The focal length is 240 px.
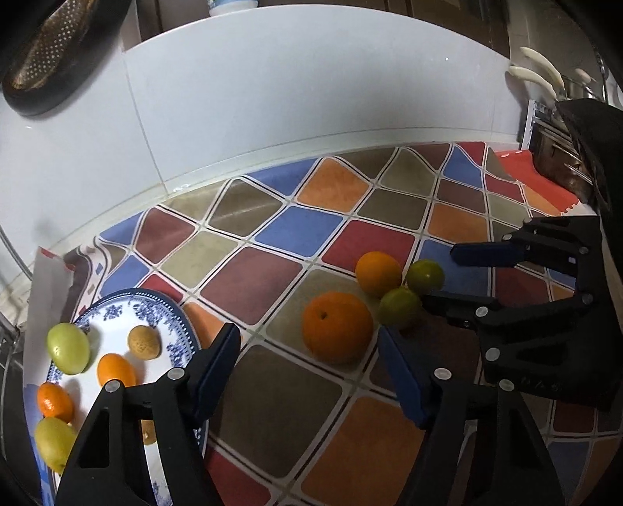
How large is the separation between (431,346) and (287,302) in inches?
4.25

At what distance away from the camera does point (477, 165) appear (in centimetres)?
30.6

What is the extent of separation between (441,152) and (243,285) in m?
0.329

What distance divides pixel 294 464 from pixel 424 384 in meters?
0.088

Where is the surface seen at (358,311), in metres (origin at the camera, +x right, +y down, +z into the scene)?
(0.027, 0.026, 0.128)

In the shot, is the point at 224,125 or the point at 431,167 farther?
the point at 431,167

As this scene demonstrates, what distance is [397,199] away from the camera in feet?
0.856

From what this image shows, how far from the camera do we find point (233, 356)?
9.8cm

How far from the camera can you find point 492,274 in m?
0.168

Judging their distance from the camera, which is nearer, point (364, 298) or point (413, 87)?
point (364, 298)

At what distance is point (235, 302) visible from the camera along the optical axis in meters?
0.182

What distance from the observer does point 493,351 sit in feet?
0.250

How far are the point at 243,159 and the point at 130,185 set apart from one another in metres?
0.153

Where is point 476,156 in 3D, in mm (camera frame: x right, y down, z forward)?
(289, -186, 306)

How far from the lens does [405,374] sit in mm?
77

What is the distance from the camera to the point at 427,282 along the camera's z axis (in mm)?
148

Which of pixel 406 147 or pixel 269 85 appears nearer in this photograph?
pixel 269 85

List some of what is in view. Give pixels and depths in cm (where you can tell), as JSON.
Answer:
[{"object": "counter", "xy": [272, 389], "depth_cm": 13.0}, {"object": "blue-patterned plate", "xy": [182, 343], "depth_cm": 14.4}, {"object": "hanging pan", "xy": [43, 66]}]
